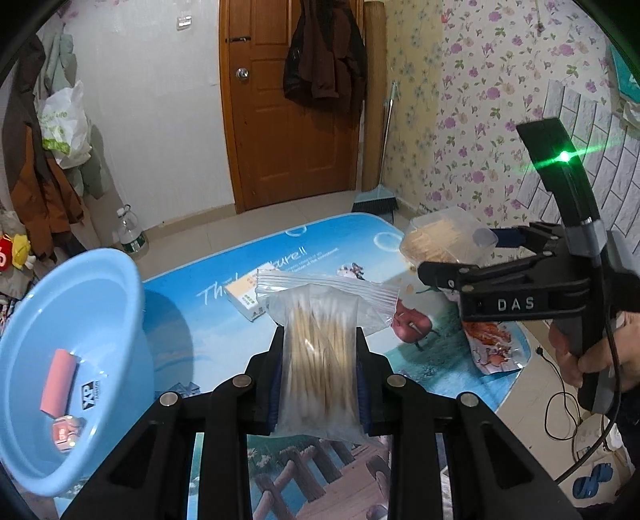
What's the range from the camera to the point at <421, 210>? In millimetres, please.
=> 1378 mm.
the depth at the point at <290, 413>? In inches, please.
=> 3.6 in.
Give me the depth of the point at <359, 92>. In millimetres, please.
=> 1185 mm.
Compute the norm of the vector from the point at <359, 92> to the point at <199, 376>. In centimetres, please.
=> 157.5 cm.
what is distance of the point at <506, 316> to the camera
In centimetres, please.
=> 9.6 cm.
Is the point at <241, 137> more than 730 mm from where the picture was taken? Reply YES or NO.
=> YES.
